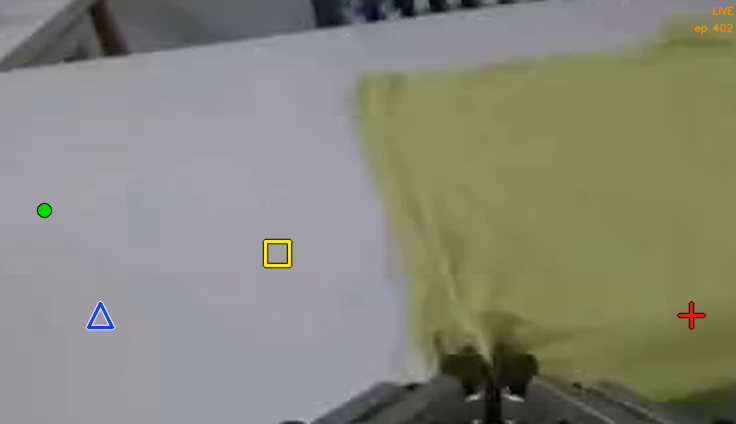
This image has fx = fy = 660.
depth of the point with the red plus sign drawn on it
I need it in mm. Measured from the camera, the point with the red plus sign drawn on it is 273mm away.
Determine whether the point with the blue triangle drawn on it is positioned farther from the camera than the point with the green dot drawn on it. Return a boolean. False
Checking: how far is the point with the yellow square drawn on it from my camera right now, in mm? From the lens, the point with the yellow square drawn on it is about 369mm away.
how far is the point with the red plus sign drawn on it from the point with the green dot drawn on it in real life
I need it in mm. The Euclidean distance from the point with the green dot drawn on it to the point with the red plus sign drawn on it measures 393mm.
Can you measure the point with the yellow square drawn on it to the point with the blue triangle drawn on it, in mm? The distance of the point with the yellow square drawn on it from the point with the blue triangle drawn on it is about 92mm.
